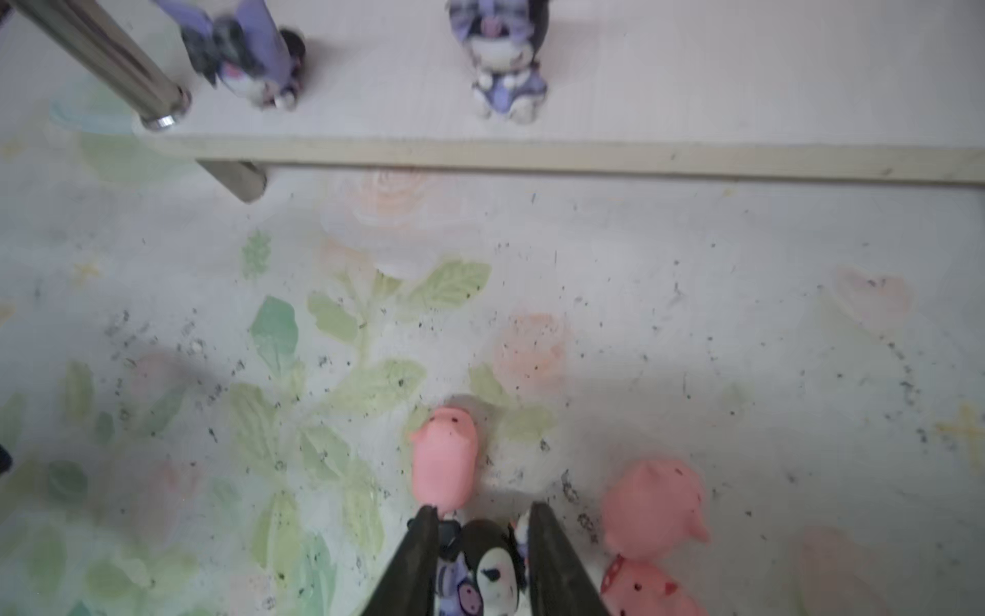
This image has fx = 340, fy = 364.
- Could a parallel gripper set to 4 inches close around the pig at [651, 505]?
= Yep
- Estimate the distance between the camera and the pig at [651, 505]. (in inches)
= 5.6
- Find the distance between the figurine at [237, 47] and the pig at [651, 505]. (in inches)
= 9.9
